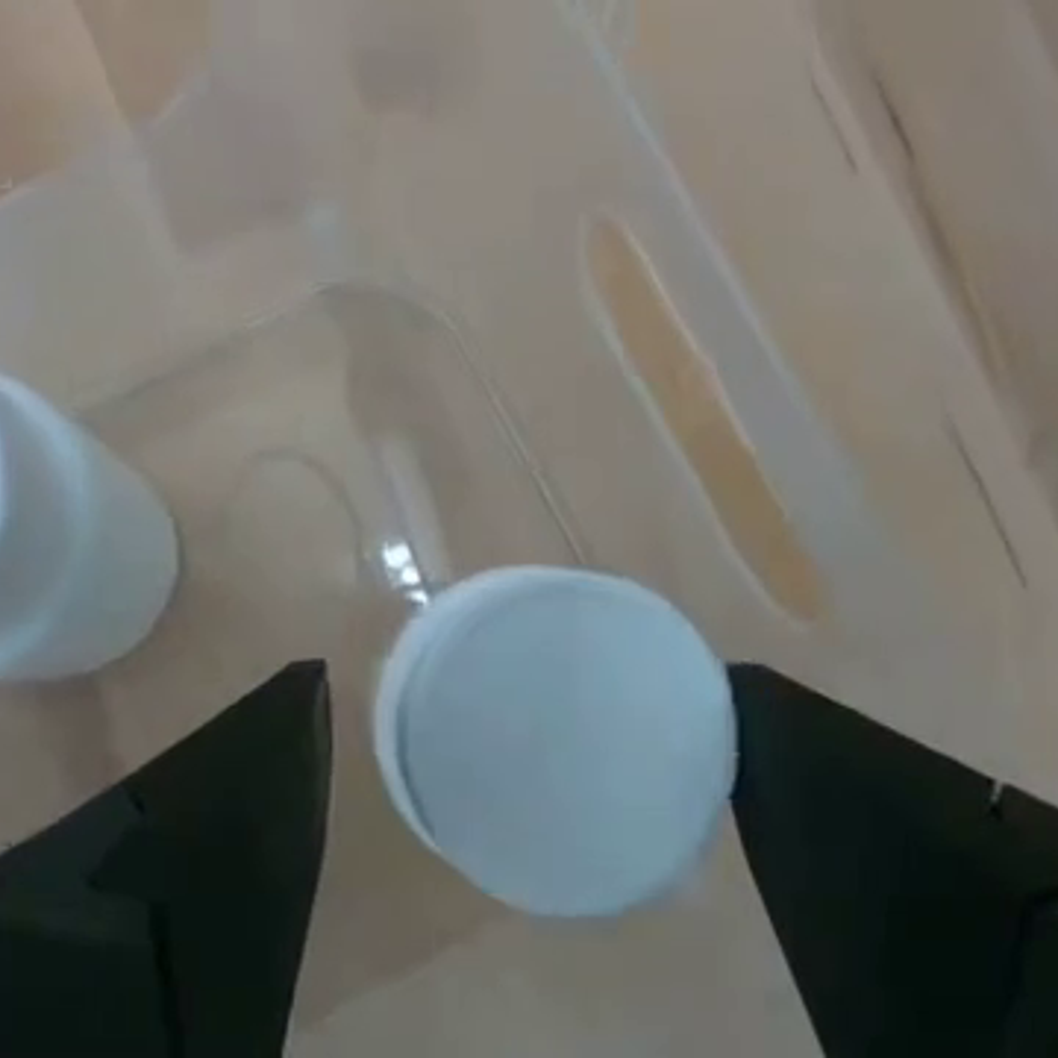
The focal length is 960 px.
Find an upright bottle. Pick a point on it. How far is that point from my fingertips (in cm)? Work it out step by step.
Where the fingertips would meet: pixel (531, 706), depth ≈ 11.0 cm
Upright bottle: pixel (553, 733), depth ≈ 9.6 cm
Forward = object depth − fingertip depth = 9.6 − 11.0 = -1.4 cm
Right of the fingertips ≈ 0.1 cm
Down from the fingertips ≈ 0.0 cm
Total distance = √(forward² + right² + down²) = √((-1.4)² + 0.1² + 0.0²) = 1.4 cm
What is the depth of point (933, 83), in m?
0.190
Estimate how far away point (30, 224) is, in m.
0.175
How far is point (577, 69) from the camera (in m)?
0.185
